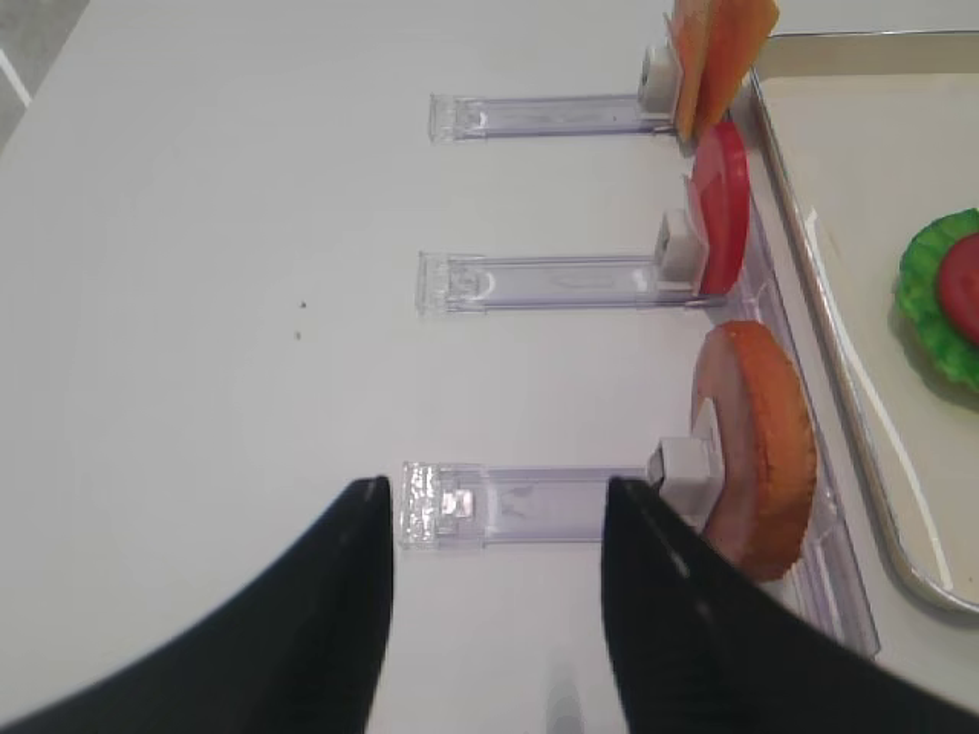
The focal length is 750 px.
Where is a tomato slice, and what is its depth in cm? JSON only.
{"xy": [722, 187], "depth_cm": 33.2}
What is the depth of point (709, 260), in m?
0.355
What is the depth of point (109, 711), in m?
0.061
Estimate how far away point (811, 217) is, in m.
0.419
